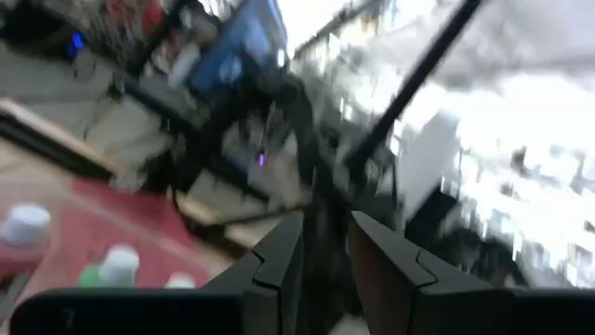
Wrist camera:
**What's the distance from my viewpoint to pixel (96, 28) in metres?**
It's roughly 4.889 meters from the lens.

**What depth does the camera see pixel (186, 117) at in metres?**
1.119 meters.

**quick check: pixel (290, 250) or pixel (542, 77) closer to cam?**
Pixel (290, 250) sits closer.

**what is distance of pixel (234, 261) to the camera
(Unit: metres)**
Roughly 0.738 meters from the viewpoint.

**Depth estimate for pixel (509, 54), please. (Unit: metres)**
3.140 meters, roughly.

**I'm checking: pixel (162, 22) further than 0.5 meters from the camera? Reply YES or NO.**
YES.

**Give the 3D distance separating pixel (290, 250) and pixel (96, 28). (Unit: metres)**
Around 6.322 meters, point to point.

